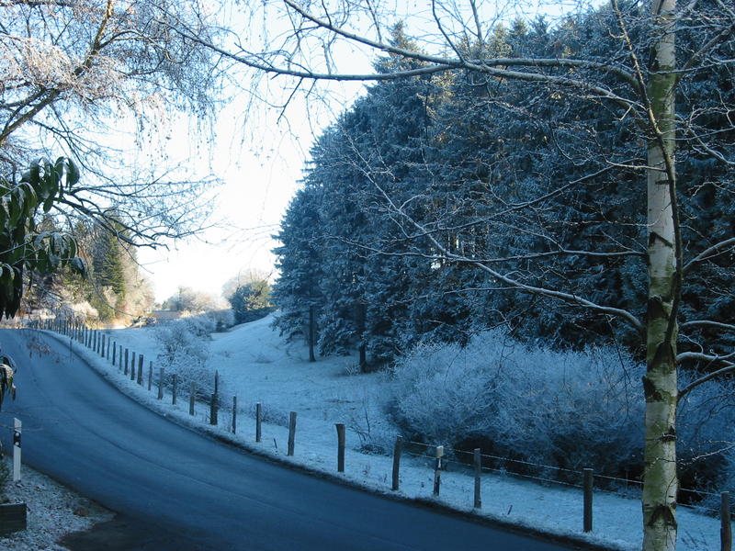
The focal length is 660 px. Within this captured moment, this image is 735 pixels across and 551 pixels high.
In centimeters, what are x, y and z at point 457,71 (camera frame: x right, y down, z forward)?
(66, -148, 480)

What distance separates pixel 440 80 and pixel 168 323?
3923 cm

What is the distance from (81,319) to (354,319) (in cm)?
3605

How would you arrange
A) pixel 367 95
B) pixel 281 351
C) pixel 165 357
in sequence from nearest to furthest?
1. pixel 367 95
2. pixel 165 357
3. pixel 281 351

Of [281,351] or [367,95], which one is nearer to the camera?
[367,95]

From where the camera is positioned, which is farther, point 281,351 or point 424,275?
point 281,351

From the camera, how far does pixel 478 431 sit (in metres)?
16.7

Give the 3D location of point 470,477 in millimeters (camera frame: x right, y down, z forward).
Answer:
(2481, 4862, 15867)

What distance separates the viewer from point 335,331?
4478cm

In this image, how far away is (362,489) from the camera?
13.3 meters

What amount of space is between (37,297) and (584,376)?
38.4 feet

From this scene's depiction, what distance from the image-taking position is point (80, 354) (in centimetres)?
3647

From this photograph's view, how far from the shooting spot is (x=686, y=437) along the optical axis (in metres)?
13.4

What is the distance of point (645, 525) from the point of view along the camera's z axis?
3779 millimetres

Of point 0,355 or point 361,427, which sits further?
point 361,427

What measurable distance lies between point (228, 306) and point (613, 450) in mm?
63164

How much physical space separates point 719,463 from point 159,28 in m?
13.1

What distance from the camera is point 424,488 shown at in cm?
1372

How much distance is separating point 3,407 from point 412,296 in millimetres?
17708

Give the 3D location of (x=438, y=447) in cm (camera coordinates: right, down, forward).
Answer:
(134, 325, 1246)

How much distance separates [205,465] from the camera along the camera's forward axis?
14352 mm

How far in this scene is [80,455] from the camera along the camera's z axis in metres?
14.4

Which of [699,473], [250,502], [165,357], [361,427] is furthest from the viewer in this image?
[165,357]
